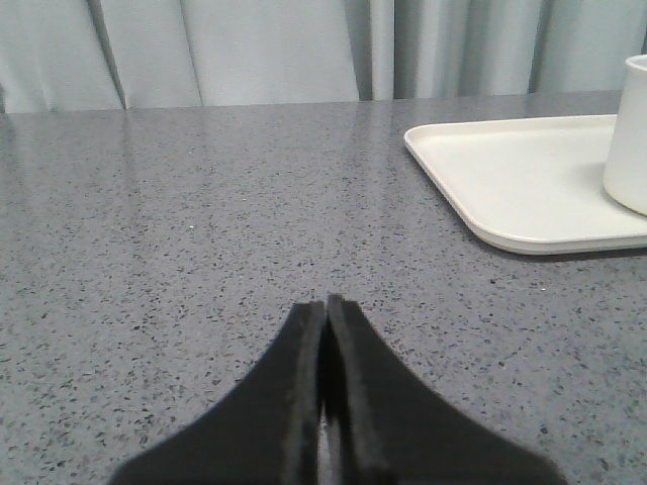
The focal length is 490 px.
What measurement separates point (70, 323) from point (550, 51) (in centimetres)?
63.2

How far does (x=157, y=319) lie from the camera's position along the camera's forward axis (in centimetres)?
23.4

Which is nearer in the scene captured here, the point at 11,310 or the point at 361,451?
the point at 361,451

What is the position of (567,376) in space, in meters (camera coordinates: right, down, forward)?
(0.096, 0.062, 0.197)

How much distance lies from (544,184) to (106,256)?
0.297 m

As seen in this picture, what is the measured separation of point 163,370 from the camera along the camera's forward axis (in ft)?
0.672

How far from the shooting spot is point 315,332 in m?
0.103

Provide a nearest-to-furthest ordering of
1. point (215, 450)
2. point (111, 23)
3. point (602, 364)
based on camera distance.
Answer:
point (215, 450) < point (602, 364) < point (111, 23)

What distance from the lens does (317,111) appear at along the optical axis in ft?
1.838

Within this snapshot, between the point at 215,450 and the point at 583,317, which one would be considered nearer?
the point at 215,450

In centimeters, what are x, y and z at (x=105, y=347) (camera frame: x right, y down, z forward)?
(-9.6, 5.6, 21.9)

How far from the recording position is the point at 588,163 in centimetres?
39.6

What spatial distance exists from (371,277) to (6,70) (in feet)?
1.712

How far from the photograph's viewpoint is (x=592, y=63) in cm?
62.7

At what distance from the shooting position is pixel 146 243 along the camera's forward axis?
0.986 feet

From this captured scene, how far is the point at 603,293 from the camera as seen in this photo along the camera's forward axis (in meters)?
0.245

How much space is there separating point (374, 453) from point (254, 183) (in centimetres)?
33.0

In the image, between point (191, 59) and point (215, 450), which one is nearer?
point (215, 450)

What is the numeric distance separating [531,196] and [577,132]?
163 mm

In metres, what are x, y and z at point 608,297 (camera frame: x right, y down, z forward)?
(0.138, 0.038, 0.243)

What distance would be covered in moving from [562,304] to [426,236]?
0.282 feet

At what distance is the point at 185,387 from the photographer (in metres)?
0.196

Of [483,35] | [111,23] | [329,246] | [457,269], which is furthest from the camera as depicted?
[483,35]
